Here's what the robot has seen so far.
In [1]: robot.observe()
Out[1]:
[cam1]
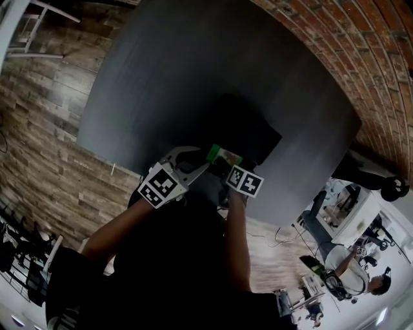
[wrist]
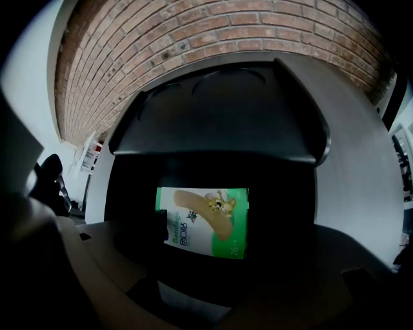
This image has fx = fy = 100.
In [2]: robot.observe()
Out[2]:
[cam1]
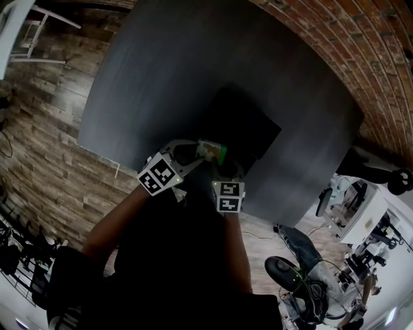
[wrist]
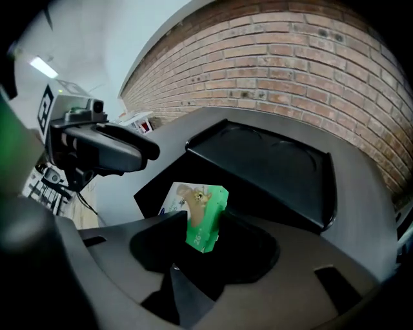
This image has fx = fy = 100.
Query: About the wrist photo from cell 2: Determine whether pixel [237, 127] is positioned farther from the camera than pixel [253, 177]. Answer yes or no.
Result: Yes
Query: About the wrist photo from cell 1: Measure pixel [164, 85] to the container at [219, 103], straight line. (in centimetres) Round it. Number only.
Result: 13
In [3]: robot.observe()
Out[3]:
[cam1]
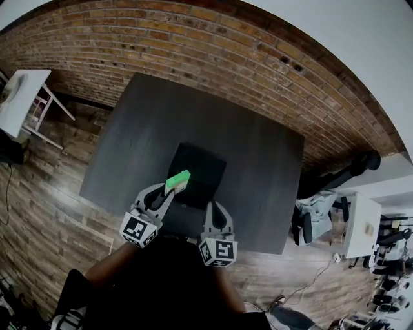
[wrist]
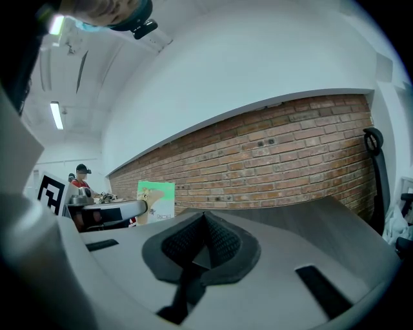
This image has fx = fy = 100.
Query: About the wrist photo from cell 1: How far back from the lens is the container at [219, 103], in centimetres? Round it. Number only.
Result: 8
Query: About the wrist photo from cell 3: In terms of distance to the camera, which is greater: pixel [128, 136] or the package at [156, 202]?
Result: pixel [128, 136]
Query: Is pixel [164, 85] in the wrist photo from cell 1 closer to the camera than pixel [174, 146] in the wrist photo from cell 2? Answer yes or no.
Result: Yes
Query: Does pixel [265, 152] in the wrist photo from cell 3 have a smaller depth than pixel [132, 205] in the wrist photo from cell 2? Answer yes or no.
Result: No
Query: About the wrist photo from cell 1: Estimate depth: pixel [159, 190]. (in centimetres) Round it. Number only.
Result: 10
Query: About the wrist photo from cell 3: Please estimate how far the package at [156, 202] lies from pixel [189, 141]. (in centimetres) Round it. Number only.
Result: 74
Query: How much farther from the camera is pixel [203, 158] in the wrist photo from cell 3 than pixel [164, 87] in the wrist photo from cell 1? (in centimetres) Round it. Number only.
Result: 67
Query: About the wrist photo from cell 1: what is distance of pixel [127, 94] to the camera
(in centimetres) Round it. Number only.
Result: 49
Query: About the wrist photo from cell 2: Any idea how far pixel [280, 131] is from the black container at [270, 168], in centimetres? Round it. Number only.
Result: 30
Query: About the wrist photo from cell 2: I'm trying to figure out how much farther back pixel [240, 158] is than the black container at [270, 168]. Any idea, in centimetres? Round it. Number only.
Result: 2
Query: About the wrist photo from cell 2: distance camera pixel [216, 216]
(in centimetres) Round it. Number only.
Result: 10
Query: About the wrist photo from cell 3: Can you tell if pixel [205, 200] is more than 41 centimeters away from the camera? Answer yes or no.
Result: Yes
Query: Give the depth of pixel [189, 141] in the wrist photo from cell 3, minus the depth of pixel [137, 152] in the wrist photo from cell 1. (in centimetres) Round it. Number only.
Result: 75
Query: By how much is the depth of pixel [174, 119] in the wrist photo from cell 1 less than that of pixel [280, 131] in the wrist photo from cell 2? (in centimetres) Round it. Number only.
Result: 21
